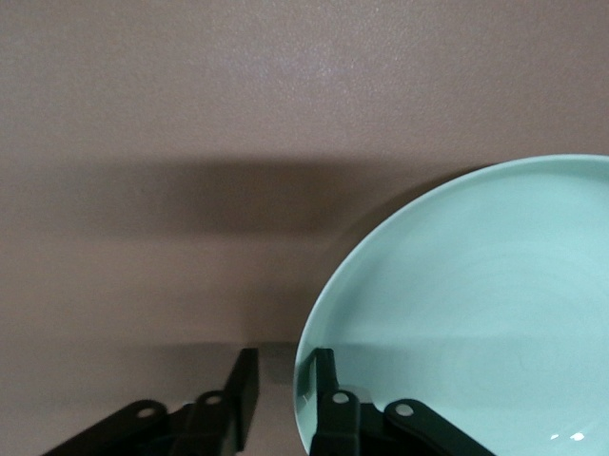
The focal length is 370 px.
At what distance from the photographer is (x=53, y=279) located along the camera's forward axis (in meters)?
0.15

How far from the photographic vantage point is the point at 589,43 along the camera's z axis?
0.12m

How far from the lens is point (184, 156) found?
136 millimetres

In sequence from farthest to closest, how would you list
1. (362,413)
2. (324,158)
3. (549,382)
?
(549,382), (324,158), (362,413)

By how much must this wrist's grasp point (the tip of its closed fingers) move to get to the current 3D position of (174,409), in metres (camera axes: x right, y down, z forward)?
(-0.051, 0.021, 0.006)

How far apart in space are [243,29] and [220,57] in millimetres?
12

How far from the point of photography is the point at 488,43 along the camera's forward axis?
0.410 feet

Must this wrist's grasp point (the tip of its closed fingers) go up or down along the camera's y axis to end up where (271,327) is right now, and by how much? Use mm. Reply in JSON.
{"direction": "up", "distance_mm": 22}

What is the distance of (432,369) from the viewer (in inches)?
6.06

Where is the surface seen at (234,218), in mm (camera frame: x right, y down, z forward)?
(-28, -5, 143)

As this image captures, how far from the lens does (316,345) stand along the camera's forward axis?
0.475ft

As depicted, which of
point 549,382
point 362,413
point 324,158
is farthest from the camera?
point 549,382

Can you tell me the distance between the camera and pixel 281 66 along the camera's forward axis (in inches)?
5.00

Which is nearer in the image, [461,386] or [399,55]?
[399,55]

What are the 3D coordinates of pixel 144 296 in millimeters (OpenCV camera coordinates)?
(-68, 27, 153)

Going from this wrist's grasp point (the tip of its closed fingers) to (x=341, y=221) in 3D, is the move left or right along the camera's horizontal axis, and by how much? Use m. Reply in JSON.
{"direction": "right", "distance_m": 0.023}

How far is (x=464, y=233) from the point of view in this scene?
0.14m

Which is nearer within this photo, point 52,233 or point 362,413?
point 362,413

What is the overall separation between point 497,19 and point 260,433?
0.20m

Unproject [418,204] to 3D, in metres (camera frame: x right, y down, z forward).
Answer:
(0.039, -0.010, 0.131)

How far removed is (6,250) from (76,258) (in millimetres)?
28

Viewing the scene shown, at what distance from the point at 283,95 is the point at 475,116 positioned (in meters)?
0.07

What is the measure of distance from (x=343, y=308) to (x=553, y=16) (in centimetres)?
12.5

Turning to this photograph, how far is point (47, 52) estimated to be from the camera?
0.13 m

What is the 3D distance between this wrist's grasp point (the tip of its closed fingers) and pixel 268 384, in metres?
0.01

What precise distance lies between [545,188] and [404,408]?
0.299 ft
